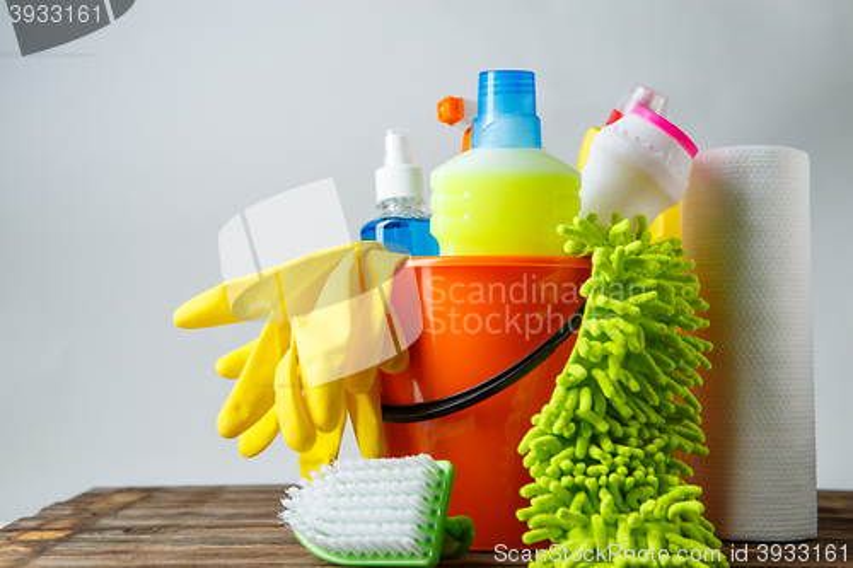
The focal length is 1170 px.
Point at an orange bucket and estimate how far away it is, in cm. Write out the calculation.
Position in the image: (485, 376)
Opposite edges: (475, 546), (505, 256)
Size in the image = √((505 − 475)² + (546 − 256)²) = 292 px
True size ≈ 15.8 cm
Distance = focal length × true size / size in the image = 1170 × 15.8 / 292 = 63.3 cm
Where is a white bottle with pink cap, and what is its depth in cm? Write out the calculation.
Position in the image: (637, 168)
Opposite edges: (584, 215), (679, 130)
Size in the image = √((679 − 584)² + (215 − 130)²) = 127 px
True size ≈ 7.0 cm
Distance = focal length × true size / size in the image = 1170 × 7.0 / 127 = 64.5 cm
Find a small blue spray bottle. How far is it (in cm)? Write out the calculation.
Position in the image: (401, 202)
Opposite edges: (393, 130), (405, 253)
Size in the image = √((405 − 393)² + (253 − 130)²) = 124 px
True size ≈ 7.9 cm
Distance = focal length × true size / size in the image = 1170 × 7.9 / 124 = 74.5 cm
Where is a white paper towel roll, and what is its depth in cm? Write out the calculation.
Position in the image: (754, 341)
Opposite edges: (748, 147), (765, 539)
Size in the image = √((765 − 748)² + (539 − 147)²) = 392 px
True size ≈ 22.2 cm
Distance = focal length × true size / size in the image = 1170 × 22.2 / 392 = 66.3 cm
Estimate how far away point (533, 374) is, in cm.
63.1
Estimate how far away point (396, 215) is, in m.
0.749
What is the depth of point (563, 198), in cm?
64.1
